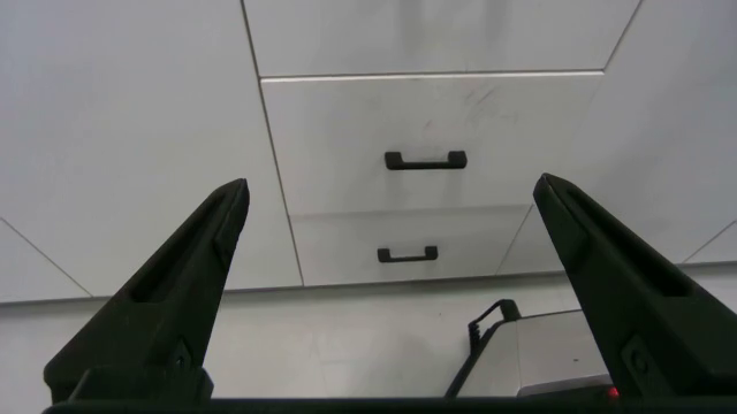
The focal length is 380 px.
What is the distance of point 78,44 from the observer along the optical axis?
13.02 inches

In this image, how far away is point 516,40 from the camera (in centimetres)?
36.9

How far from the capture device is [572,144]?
0.476 metres

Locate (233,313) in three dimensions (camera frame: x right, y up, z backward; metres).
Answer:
(-0.256, -0.195, -0.718)

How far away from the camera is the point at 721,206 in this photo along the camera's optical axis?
636 mm

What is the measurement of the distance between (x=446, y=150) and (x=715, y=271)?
0.802 m

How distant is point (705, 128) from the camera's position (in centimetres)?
49.1

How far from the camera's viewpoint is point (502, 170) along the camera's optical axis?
499 millimetres

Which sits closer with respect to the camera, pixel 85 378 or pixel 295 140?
pixel 85 378

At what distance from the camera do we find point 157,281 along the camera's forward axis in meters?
0.087

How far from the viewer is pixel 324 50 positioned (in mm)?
356

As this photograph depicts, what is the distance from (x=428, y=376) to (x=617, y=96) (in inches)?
21.31

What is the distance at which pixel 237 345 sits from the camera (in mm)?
693

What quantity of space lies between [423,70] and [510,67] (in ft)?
0.304

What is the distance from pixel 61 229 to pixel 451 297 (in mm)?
662

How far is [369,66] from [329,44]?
44 millimetres

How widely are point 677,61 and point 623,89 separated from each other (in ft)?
0.185

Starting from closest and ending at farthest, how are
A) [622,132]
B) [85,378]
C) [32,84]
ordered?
1. [85,378]
2. [32,84]
3. [622,132]

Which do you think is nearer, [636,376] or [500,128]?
[636,376]

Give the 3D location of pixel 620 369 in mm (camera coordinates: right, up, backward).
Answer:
(60, -38, -88)

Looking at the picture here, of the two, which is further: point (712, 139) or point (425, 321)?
point (425, 321)

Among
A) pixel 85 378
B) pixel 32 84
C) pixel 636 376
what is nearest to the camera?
pixel 85 378

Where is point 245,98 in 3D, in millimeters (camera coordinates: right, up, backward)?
(-124, 117, -385)
